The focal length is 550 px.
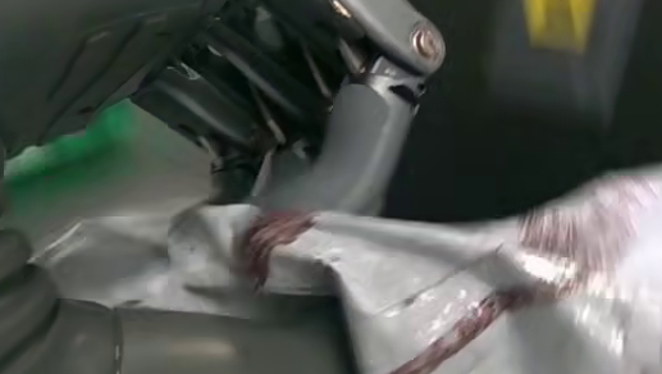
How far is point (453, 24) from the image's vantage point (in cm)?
22.9

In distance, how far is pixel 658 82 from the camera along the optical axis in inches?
7.65

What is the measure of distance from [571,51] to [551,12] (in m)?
0.018

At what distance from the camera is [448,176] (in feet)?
0.826

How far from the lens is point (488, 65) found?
226 mm

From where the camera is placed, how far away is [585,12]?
0.656ft

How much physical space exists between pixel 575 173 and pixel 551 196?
0.048 ft

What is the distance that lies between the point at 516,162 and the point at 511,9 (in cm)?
6.4

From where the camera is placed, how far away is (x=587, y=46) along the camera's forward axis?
20.4cm

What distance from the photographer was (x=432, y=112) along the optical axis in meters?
0.247

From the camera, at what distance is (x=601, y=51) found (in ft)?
0.662

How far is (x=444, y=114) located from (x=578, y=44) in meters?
0.064

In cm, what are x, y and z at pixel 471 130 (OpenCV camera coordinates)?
(6.3, -2.5, 23.9)

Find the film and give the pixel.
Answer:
[608, 322]

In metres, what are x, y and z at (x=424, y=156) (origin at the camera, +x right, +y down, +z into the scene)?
(0.044, -0.014, 0.256)
